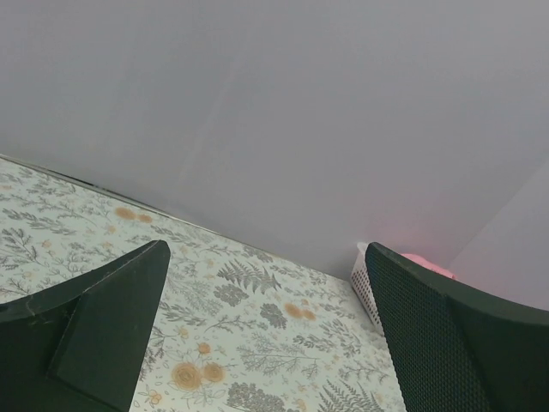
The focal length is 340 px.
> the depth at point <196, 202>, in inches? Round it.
30in, roughly.
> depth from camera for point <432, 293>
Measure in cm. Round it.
Around 9cm.
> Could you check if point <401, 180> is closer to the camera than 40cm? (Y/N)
N
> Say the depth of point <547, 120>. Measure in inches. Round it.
Maybe 33in.
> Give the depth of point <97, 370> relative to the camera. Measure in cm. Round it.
About 9cm.
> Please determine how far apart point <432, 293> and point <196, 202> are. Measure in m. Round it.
It comes to 0.72m.
